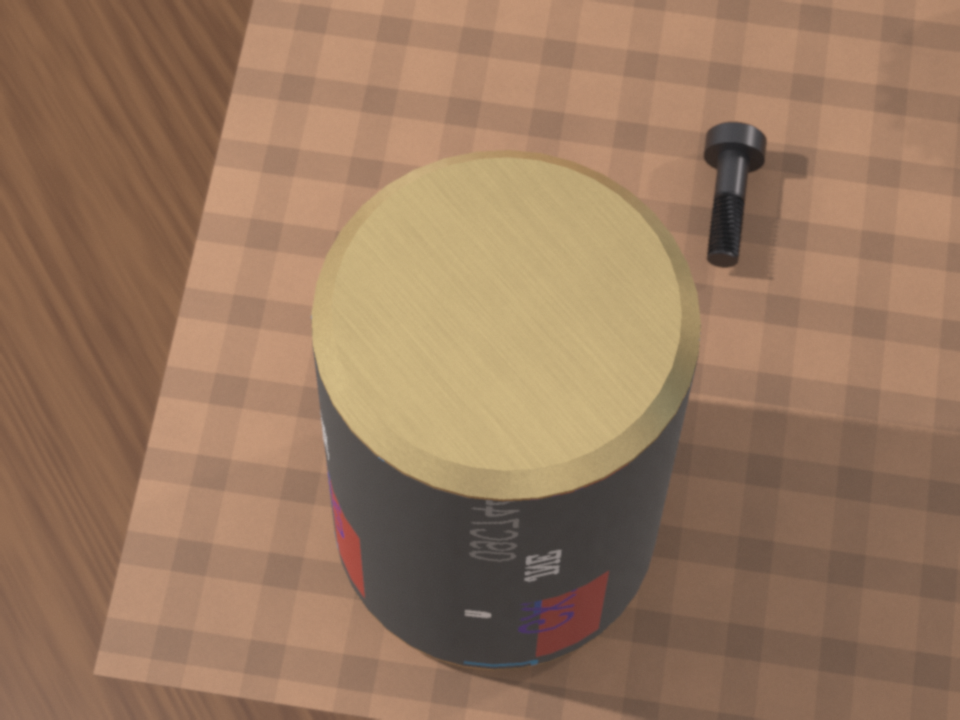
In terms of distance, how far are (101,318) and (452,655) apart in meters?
0.805

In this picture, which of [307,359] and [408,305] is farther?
[307,359]

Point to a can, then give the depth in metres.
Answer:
[501,402], 0.430 metres

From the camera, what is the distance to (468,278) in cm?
44.1

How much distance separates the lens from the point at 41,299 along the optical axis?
1.291 metres

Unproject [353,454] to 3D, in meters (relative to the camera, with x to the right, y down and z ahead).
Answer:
(-0.024, 0.018, 0.442)

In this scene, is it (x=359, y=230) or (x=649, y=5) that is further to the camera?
(x=649, y=5)

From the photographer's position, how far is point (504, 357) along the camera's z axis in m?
0.434

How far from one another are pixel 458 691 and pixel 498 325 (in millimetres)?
116

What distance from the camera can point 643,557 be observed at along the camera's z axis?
503 mm

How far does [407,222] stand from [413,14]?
0.164 metres

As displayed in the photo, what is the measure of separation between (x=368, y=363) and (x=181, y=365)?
0.131 metres

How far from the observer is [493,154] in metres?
0.455

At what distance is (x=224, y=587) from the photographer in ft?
1.739

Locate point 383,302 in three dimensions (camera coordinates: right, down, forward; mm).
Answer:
(-18, -11, 438)

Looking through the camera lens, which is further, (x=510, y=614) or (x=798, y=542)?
(x=798, y=542)

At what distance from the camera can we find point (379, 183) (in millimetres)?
576

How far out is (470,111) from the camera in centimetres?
58.5
